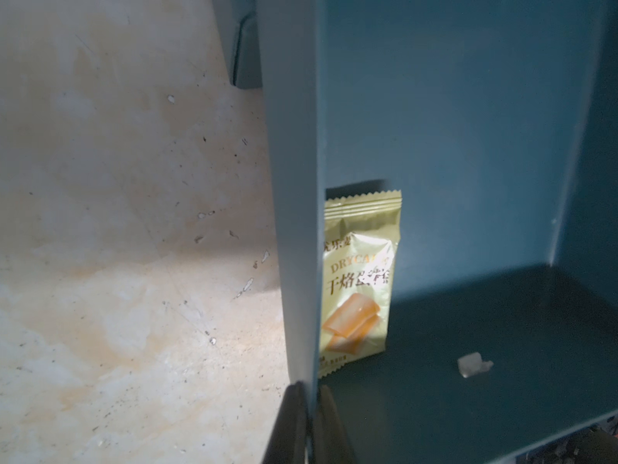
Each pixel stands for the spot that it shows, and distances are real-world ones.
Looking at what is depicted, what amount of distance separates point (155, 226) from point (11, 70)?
0.312ft

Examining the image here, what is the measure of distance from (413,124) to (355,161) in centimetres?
3.1

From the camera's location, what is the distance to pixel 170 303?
0.527ft

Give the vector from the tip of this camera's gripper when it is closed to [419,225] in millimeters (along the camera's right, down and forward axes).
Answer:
(58, -56, 35)

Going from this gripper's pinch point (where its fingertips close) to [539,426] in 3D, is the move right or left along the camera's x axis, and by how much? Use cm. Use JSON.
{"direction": "right", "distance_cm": 9.6}

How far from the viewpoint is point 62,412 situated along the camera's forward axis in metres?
0.14

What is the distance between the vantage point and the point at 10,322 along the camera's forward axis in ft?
0.43

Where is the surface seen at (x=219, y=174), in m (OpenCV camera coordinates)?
(-0.057, -0.034, 0.163)

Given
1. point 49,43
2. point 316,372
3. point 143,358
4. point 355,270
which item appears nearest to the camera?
point 316,372

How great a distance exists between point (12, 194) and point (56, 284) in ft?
0.16

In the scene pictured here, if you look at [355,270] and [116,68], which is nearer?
[355,270]

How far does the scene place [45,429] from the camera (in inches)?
5.63

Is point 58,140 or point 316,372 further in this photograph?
point 58,140

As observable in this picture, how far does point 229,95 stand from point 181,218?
0.08m

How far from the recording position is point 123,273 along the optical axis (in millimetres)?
149

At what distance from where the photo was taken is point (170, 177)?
153mm

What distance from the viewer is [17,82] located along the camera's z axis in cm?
12.4

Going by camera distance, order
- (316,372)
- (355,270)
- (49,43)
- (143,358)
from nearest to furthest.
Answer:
(316,372) → (355,270) → (49,43) → (143,358)

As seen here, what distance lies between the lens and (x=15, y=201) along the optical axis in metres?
0.13

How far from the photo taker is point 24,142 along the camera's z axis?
127 millimetres

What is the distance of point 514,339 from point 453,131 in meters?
0.11

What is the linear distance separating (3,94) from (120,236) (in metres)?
0.08

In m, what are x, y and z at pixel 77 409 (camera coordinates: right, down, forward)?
(-0.142, 0.101, 0.148)

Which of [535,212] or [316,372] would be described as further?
[535,212]

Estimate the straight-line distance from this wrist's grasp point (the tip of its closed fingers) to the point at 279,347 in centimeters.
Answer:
10.3

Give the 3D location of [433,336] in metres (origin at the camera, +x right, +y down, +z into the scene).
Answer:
(0.066, 0.053, 0.142)

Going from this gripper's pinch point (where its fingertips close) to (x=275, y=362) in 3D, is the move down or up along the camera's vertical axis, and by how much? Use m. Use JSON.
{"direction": "down", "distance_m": 0.039}
